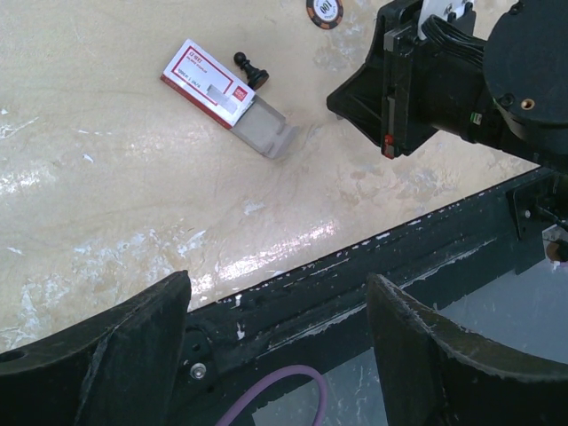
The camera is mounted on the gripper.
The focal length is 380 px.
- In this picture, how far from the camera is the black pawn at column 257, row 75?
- 32.1 centimetres.
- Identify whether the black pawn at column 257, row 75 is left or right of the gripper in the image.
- Left.
